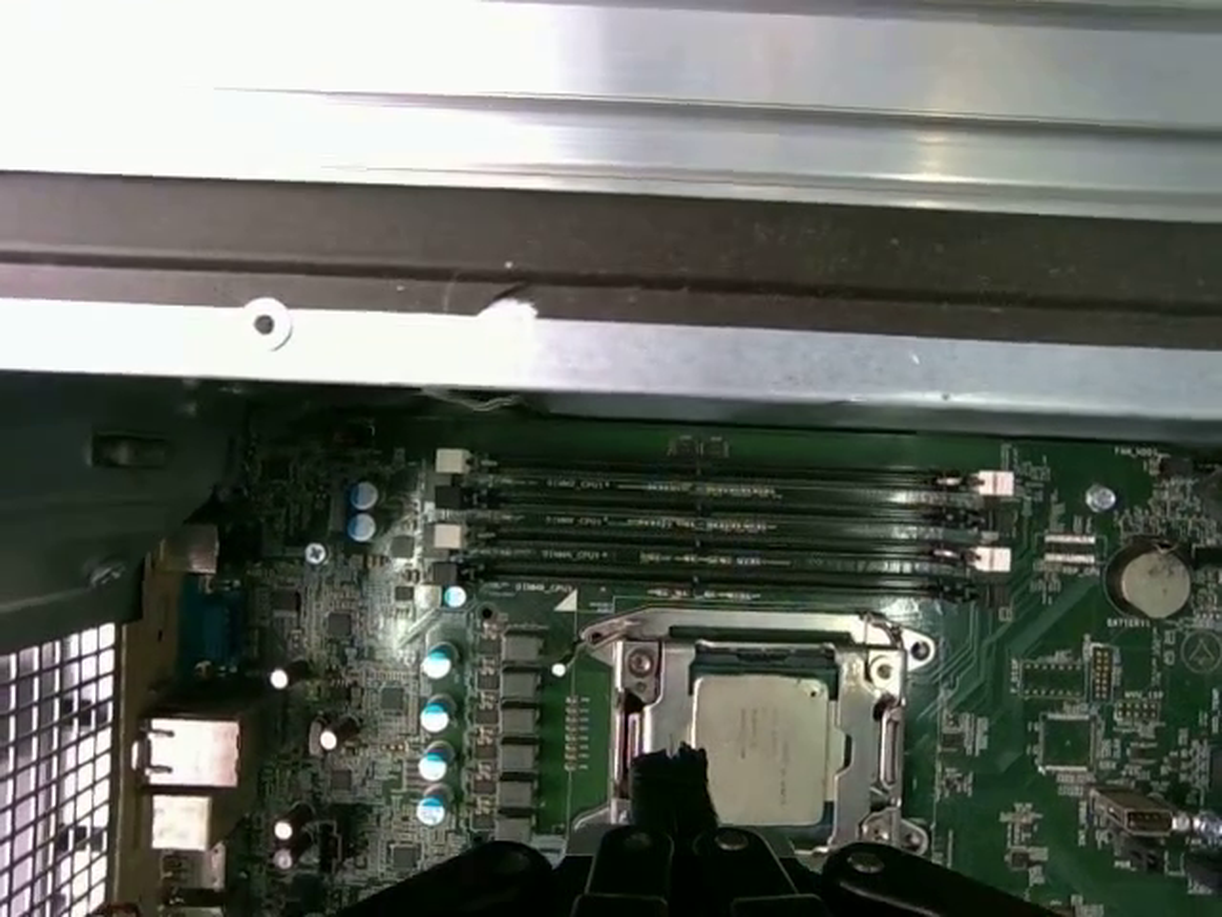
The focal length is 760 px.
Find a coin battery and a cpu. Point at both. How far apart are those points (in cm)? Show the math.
Coin battery: at (1150, 577), depth ~ 21.6 cm
Cpu: at (760, 736), depth ~ 21.2 cm
Offset across the image ~ 12.1 cm
Depth offset = 21.6 - 21.2 = 0.4 cm
Straight-line distance = sqrt(offset across the image**2 + depth offset**2) = sqrt(12.1**2 + 0.4**2) = 12.1 cm
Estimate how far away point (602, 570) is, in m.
0.219
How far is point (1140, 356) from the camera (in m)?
0.072
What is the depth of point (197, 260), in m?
0.070
